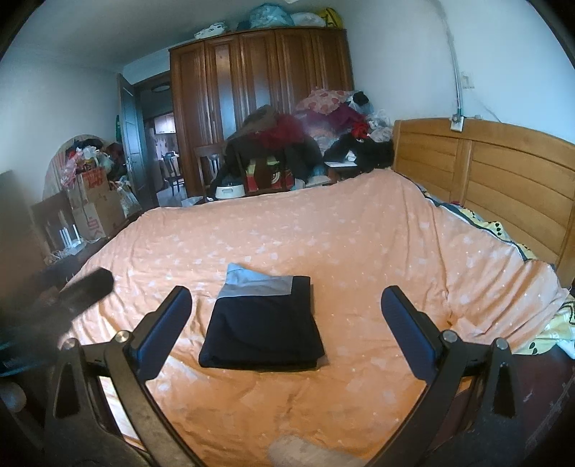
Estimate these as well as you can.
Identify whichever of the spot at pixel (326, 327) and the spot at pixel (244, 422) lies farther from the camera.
The spot at pixel (326, 327)
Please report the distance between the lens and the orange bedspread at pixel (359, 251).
Approximately 75.3 cm
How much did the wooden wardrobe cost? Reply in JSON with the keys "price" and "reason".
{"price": null, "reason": "The photo doesn't show what the wardrobe cost, so I can't tell."}
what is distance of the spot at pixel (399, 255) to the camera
Approximately 67.5 cm
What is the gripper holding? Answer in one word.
Nothing
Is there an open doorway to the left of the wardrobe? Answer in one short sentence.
Yes, there is an open doorway to the left of the wardrobe.
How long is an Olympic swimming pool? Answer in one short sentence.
An Olympic swimming pool is 50 metres long.
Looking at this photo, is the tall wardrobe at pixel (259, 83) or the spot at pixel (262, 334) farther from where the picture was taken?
The tall wardrobe
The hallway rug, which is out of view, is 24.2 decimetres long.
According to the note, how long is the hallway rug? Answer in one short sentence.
The hallway rug is 24.2 decimetres long.
